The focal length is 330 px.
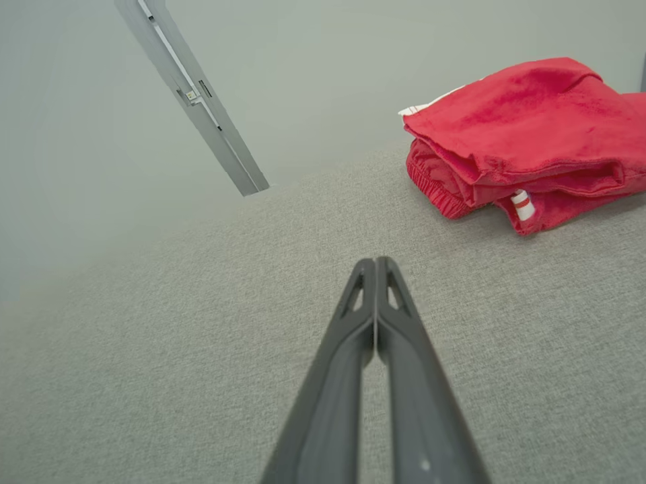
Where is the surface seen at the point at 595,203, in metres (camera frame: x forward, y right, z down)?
(0.200, 0.181, -0.026)

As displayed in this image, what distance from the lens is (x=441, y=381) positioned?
0.062 m

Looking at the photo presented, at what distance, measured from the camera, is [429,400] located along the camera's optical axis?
2.32 inches

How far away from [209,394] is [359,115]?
65.1 cm

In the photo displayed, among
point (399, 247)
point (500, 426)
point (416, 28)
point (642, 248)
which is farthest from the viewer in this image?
point (416, 28)

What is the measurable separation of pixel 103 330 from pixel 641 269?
0.434m

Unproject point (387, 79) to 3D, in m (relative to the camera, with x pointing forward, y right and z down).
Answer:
(0.688, 0.135, -0.342)

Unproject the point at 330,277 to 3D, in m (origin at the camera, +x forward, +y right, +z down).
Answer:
(0.262, 0.007, 0.028)

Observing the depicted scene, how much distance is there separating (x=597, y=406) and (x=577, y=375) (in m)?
0.015

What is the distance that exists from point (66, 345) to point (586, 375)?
0.434 meters

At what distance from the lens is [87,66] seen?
0.694 m

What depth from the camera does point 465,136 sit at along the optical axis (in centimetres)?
23.7

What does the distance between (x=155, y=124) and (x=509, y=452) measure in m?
0.839

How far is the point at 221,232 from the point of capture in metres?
0.408

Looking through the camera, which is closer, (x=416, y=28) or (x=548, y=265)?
(x=548, y=265)

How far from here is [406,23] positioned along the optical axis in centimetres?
62.7

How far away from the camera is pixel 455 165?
20.8cm

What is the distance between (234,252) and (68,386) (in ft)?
0.575

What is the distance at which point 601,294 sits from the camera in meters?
0.164

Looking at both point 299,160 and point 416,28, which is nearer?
point 416,28

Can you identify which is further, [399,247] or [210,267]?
[210,267]

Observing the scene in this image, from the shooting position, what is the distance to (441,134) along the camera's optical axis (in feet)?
0.808

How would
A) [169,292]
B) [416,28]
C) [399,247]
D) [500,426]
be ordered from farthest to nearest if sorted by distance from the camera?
1. [416,28]
2. [169,292]
3. [399,247]
4. [500,426]
